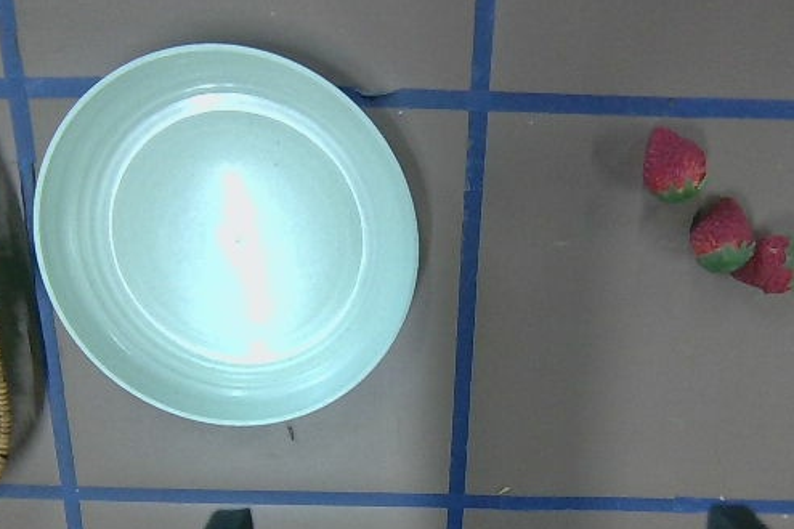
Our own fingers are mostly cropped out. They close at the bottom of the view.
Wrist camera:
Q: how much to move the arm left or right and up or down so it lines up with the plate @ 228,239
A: left 0.123 meters, up 0.041 meters
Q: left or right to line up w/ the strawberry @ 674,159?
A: right
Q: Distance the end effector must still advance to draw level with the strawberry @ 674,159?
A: ~0.241 meters
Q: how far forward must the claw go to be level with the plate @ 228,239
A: ~0.255 meters
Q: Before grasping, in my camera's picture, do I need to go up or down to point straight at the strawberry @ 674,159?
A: up
